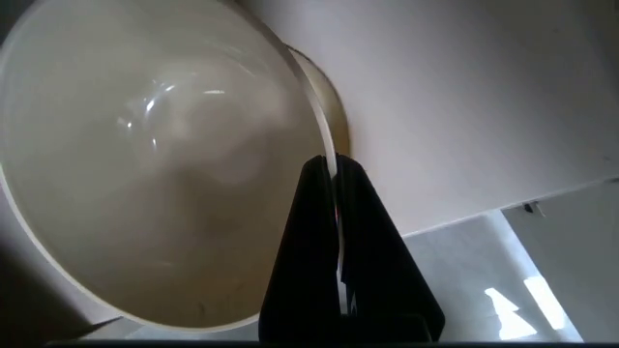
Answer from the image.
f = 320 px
Question: Check whether the camera can see a bowl. Return JSON.
Answer: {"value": true}

